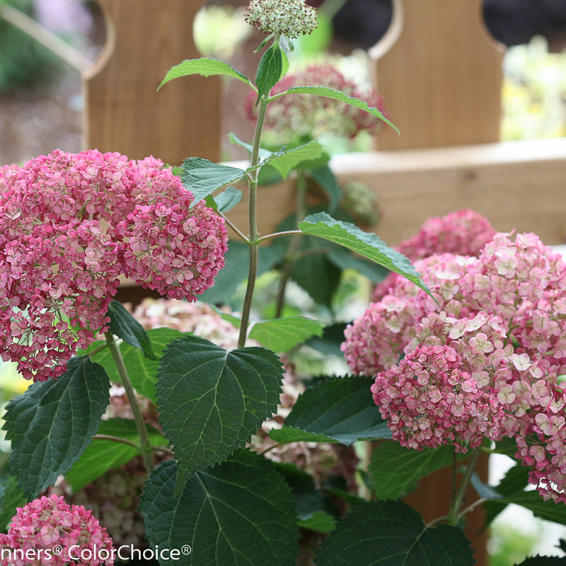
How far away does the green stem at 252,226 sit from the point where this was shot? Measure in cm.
69.8
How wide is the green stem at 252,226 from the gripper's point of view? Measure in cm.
0.4
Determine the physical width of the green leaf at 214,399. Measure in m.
0.070
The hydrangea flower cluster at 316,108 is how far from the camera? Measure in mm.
964
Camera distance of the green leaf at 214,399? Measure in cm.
66.2
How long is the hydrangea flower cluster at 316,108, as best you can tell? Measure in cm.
11.9
